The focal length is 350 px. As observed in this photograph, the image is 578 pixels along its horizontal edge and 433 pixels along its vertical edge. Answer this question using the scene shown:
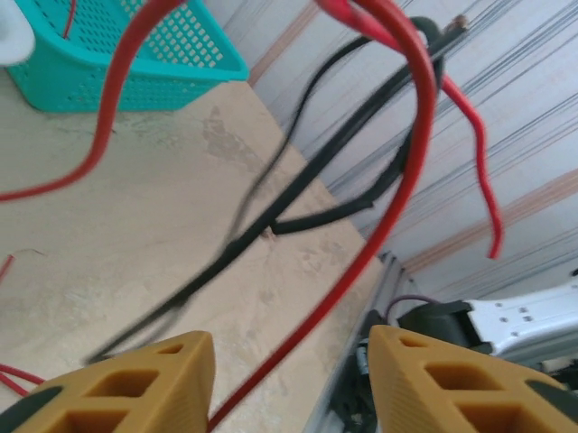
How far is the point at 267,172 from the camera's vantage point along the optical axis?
0.57 metres

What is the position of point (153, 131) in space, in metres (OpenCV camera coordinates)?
(-0.161, -0.102, 0.430)

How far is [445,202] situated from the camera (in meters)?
0.67

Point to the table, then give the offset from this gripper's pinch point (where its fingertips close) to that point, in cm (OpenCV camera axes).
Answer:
(90, 262), offset (-16.3, 0.5, 19.7)

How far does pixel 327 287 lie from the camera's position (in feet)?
1.68

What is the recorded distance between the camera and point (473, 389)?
69 mm

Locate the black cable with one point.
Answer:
(340, 139)

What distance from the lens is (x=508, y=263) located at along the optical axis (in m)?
0.66

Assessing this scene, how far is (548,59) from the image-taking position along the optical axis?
54.5 cm

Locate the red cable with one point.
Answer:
(408, 176)

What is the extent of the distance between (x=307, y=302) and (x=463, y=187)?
39.3 centimetres

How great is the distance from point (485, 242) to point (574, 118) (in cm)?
24.6

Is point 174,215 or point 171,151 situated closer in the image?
point 174,215

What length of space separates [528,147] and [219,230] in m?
0.54

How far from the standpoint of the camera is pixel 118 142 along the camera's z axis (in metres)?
0.38

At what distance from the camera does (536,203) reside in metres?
0.61

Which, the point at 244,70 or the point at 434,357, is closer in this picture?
the point at 434,357

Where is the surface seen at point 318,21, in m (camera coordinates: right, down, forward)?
(0.063, -0.370, 0.669)

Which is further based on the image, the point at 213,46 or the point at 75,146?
the point at 213,46

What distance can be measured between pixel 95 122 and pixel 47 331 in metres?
0.22
